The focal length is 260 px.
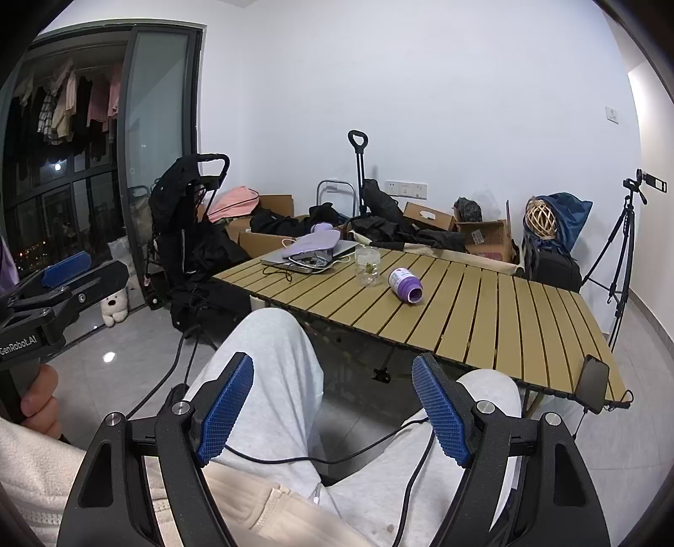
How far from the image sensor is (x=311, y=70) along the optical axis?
1.333 m

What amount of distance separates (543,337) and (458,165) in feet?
3.457

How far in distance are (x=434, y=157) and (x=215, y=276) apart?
1.194m

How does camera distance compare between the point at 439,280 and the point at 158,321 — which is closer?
the point at 439,280

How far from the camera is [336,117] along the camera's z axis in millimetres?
1396

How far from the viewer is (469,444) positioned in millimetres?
64

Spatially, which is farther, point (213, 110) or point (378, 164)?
point (213, 110)

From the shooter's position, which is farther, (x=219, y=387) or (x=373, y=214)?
(x=373, y=214)

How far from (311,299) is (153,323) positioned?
1691 mm

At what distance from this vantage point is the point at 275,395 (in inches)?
12.01

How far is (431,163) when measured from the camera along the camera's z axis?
121.4 centimetres

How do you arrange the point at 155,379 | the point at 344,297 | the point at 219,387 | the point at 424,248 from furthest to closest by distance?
the point at 155,379 > the point at 424,248 > the point at 344,297 > the point at 219,387

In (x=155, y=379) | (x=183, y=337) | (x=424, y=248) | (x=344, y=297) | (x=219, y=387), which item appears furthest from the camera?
(x=183, y=337)

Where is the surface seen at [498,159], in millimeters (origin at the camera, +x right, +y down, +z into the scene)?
(828, -637, 1004)

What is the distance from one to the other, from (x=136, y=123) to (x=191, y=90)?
488 mm

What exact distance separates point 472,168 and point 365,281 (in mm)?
957

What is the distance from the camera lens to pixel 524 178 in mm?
956

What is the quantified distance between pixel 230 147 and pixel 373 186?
134.7 cm

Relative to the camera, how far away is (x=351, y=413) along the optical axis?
91.4cm

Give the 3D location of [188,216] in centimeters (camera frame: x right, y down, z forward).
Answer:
(-72.9, -35.7, 115.6)

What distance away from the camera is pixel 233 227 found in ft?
4.918

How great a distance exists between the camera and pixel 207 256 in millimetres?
1144

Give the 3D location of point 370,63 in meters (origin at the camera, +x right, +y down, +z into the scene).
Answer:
(0.233, -1.340, 1.134)
